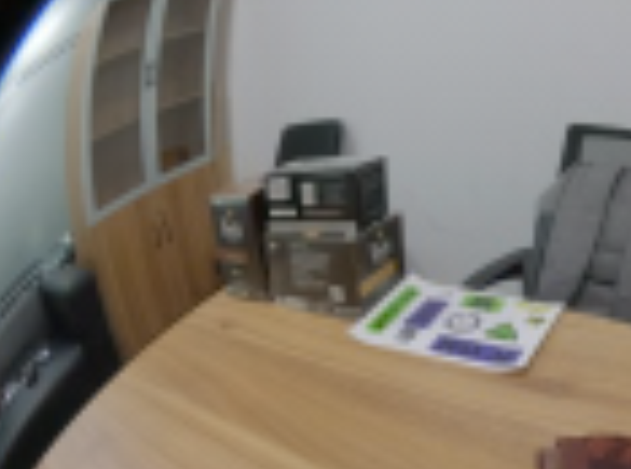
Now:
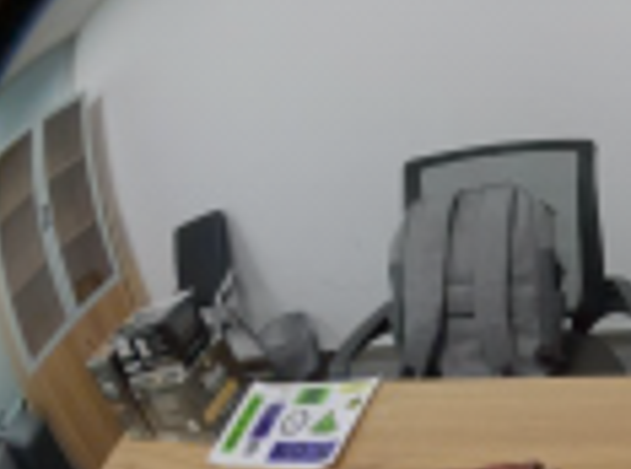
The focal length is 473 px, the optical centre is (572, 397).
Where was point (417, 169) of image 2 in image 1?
[581, 135]
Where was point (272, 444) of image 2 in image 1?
[435, 336]
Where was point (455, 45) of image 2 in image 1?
[623, 33]
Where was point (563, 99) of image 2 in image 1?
out of view
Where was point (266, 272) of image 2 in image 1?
hidden
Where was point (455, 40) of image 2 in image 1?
[624, 28]
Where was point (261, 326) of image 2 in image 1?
hidden
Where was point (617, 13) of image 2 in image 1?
out of view
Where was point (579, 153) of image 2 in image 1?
out of view
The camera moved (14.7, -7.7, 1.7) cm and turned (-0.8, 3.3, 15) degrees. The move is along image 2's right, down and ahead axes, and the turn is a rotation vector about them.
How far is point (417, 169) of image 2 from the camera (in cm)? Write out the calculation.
Match in image 1: (581, 135)
Lens distortion: too large to triangulate
Estimated depth ≈ 88.8 cm
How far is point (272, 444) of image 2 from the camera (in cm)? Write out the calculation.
Match in image 1: (435, 336)
Lens distortion: too large to triangulate
Estimated depth ≈ 43.2 cm
